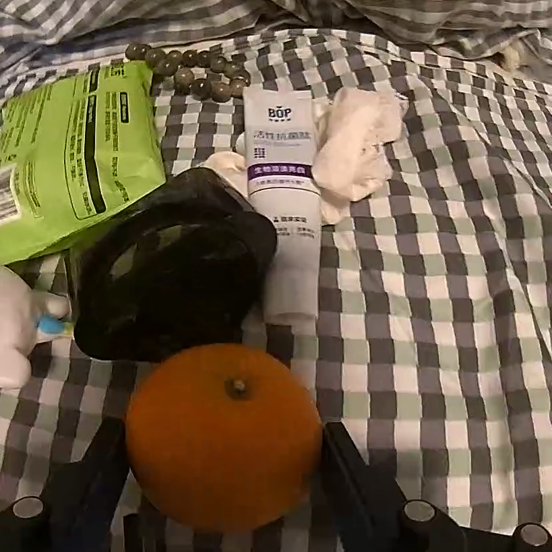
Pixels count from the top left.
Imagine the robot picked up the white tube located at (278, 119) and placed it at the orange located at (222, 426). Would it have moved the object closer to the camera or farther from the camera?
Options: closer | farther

closer

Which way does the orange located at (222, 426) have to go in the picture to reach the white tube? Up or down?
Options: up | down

up

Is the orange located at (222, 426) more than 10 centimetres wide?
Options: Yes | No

No

